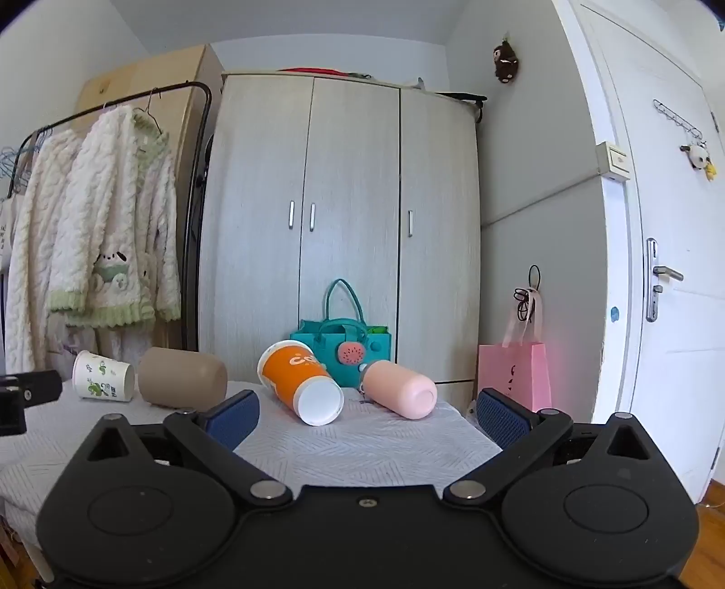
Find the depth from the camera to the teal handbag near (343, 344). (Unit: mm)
Depth: 940 millimetres.
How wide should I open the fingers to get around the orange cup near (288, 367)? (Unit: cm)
6.6 centimetres, roughly.
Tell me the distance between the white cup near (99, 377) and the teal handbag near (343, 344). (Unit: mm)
approx 672 millimetres
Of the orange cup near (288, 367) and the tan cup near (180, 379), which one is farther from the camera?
The orange cup, I'd say.
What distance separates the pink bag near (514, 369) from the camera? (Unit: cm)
Roughly 92.7 centimetres from the viewpoint.
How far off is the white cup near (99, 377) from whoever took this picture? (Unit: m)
It's 0.330 metres away.
